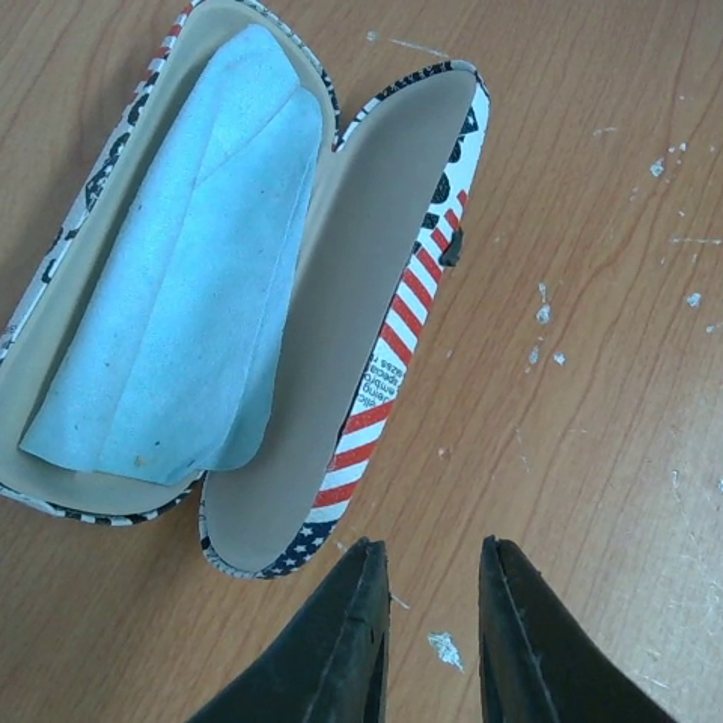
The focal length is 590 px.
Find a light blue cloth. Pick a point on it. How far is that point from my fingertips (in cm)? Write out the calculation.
Where the fingertips would meet: at (434, 579), depth ≈ 9.5 cm
Light blue cloth: at (161, 390), depth ≈ 16.7 cm
Ahead = object depth - fingertip depth = 16.7 - 9.5 = 7.2 cm
Right of the fingertips ≈ -7.6 cm
Down from the fingertips ≈ -2.7 cm
Straight-line distance = sqrt(ahead^2 + right^2 + down^2) = sqrt(7.2^2 + (-7.6)^2 + (-2.7)^2) = 10.8 cm
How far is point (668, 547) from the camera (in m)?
0.19
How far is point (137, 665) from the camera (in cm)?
16.3
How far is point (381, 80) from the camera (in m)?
0.23
